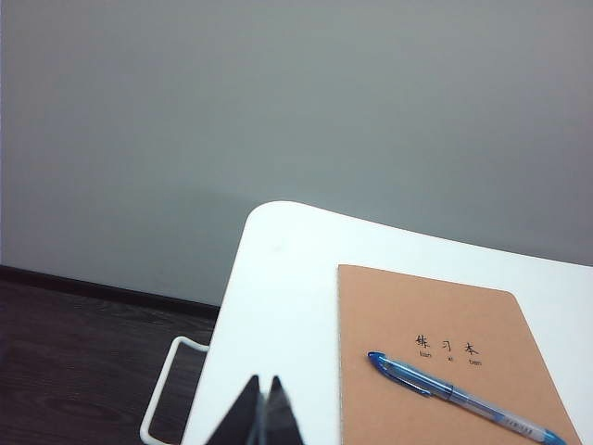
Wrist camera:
The arm's lateral step to align the jaws with the notebook at (417, 314) is 4.3 in to the right.
The alignment correction needed for the pen at (454, 396) in the gripper frame is 4.7 in to the right and 7.3 in down.
Projected onto the approach axis, the distance from the fingertips to the pen at (454, 396) comes to 5.9 in.
In camera coordinates, the notebook at (417, 314) has a depth of 15.0 in.
